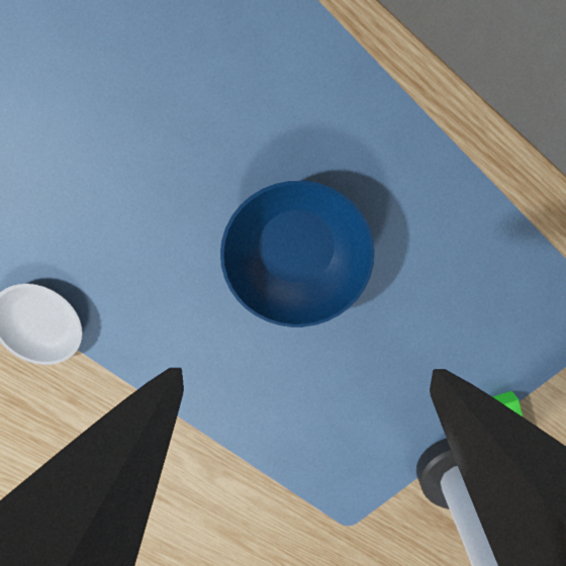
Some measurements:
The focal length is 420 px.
depth separation the surface at column 426, row 175 to the surface at column 139, row 353: 7 centimetres.
closer to viewer the surface at column 381, row 473 vs the surface at column 177, row 271: The surface at column 177, row 271.
the bowl at column 297, row 254 depth: 37 centimetres.
the surface at column 451, row 297 depth estimate: 39 centimetres.
estimated depth of the surface at column 469, row 273: 38 centimetres.
camera depth of the surface at column 350, row 448: 46 centimetres.
d(the bowl at column 297, row 254, the surface at column 451, row 297): 15 centimetres.
